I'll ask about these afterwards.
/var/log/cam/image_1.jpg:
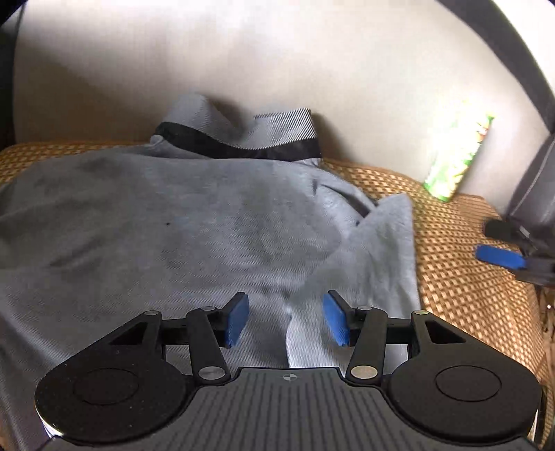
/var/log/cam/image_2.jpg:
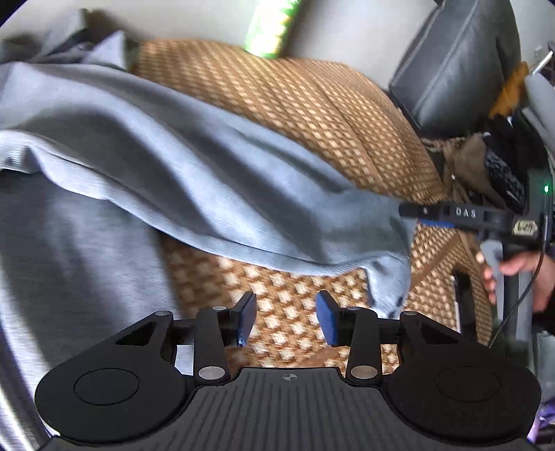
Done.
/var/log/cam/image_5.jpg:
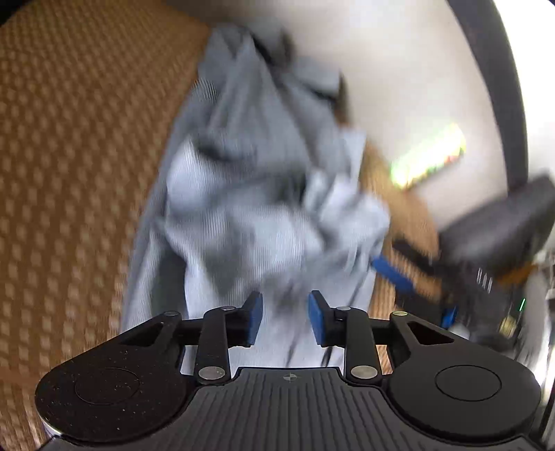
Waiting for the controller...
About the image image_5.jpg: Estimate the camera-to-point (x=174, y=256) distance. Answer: approx. 177 mm
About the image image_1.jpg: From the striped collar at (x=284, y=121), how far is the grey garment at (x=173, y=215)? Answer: approx. 174 mm
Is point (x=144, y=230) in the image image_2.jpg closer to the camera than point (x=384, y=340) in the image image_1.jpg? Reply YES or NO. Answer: NO
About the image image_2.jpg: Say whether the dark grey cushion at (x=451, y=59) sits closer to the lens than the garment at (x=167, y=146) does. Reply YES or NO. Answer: NO
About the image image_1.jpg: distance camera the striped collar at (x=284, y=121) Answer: approx. 288 mm
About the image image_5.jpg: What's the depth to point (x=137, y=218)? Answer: approx. 167 mm
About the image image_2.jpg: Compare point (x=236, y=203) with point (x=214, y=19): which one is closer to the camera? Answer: point (x=236, y=203)
